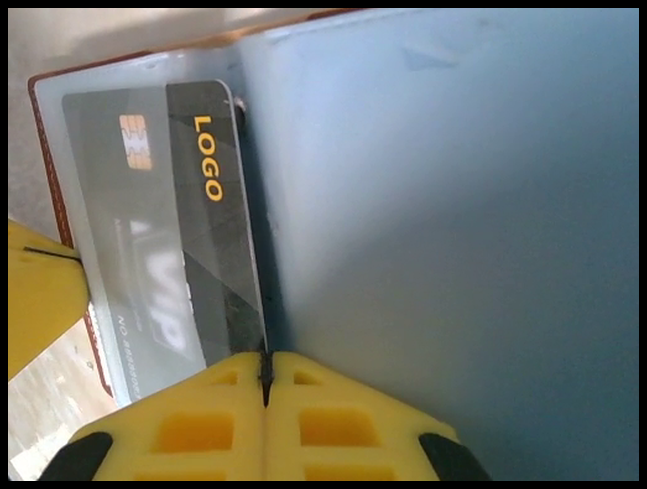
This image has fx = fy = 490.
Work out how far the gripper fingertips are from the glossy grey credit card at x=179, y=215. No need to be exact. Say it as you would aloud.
Four centimetres.
